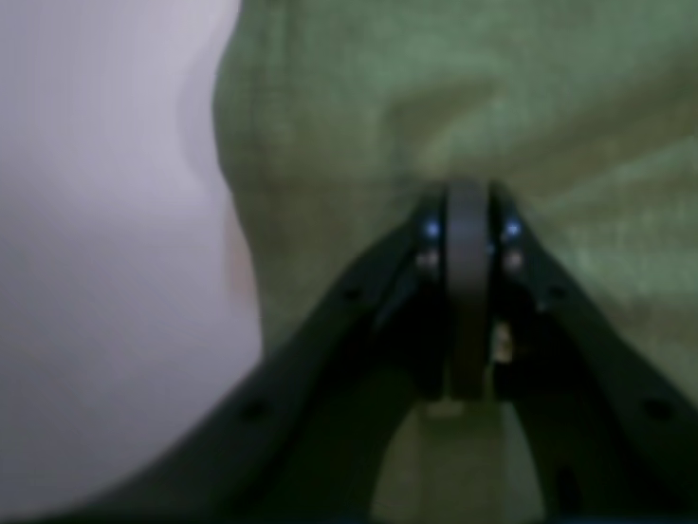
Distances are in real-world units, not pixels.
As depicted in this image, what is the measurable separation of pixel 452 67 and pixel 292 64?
0.040 metres

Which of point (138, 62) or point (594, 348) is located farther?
point (138, 62)

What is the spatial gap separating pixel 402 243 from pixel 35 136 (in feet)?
0.402

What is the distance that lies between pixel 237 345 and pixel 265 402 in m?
0.081

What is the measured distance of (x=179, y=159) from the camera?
0.486 ft

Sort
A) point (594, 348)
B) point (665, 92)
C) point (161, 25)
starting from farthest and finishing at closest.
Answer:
point (161, 25)
point (665, 92)
point (594, 348)

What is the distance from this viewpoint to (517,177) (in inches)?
4.80

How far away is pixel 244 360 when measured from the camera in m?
0.147

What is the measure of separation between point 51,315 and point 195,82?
0.081 m

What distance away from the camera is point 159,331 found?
157 millimetres

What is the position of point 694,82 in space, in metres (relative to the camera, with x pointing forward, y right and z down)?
(0.107, 0.081, -0.043)

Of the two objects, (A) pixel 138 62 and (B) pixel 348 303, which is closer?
(B) pixel 348 303

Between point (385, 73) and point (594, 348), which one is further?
point (385, 73)

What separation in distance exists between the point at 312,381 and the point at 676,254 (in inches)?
3.76

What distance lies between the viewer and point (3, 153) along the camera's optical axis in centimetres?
17.1

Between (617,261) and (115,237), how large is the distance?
13.5 cm

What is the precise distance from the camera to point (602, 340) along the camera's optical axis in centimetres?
6.9

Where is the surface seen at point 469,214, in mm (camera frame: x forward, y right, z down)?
(99, 24, -9)

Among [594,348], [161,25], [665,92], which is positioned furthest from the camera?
[161,25]

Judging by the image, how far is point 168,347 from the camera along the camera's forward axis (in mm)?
156

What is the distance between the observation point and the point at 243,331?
14.6cm

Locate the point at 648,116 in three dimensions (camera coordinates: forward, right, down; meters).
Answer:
(0.111, 0.072, -0.035)

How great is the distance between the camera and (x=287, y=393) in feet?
0.227
